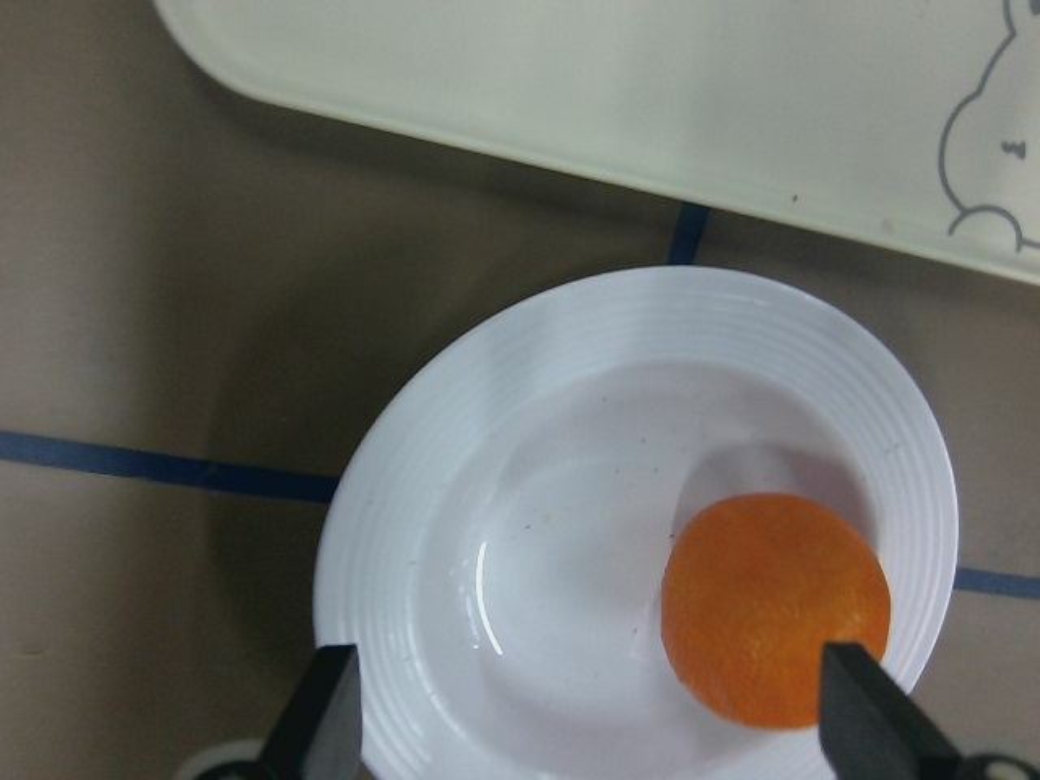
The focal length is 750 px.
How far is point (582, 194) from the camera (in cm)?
24.2
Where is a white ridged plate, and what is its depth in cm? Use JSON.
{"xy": [511, 504], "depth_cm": 25.4}
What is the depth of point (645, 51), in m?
0.231
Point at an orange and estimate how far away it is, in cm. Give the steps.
Location: (771, 577)
Edges: (686, 687), (850, 527)
Apparent size = sqrt((850 - 686)^2 + (687 - 527)^2) = 229 px
Real size: about 7.3 cm
Depth = focal length * real size / apparent size = 750 * 7.3 / 229 = 23.9 cm
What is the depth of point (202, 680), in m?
0.265
